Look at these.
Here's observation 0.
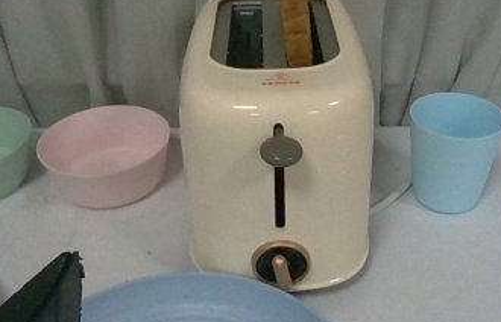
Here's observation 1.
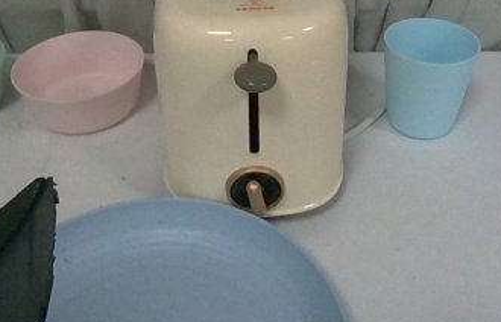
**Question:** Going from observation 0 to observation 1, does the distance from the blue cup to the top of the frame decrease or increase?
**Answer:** decrease

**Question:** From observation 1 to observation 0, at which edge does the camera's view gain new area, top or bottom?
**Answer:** top

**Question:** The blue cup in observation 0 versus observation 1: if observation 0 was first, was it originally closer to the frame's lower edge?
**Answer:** yes

